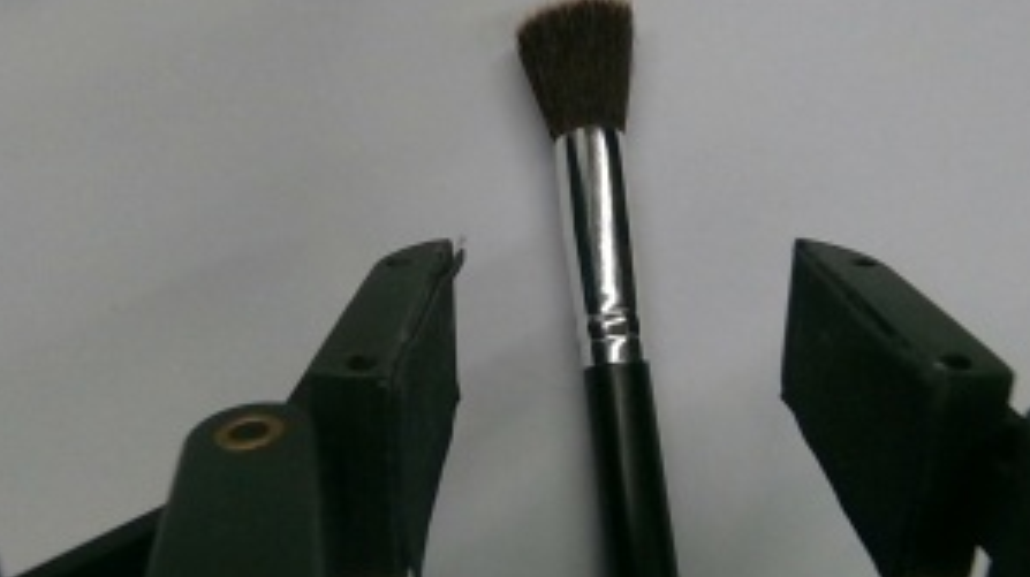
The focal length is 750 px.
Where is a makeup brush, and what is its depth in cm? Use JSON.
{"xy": [575, 39], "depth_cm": 15.5}
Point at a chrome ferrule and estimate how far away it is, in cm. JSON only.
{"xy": [585, 150], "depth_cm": 14.6}
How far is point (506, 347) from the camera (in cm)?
13.7
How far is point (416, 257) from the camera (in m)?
0.097
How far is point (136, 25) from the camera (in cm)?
15.8
